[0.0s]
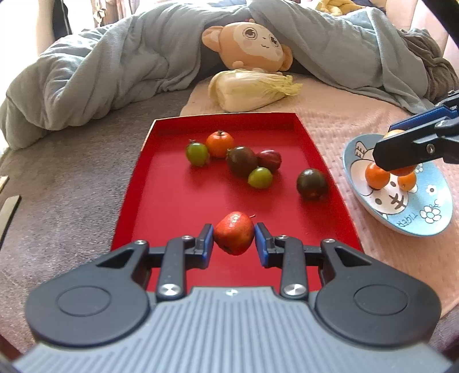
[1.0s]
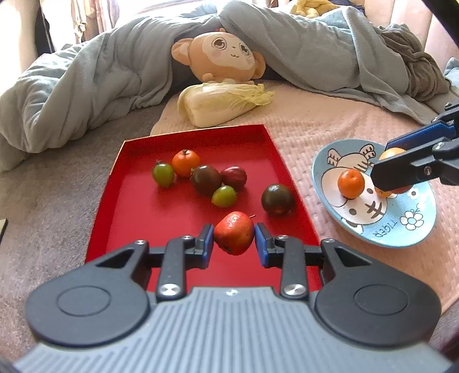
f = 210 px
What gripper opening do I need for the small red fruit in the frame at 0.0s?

3.1 cm.

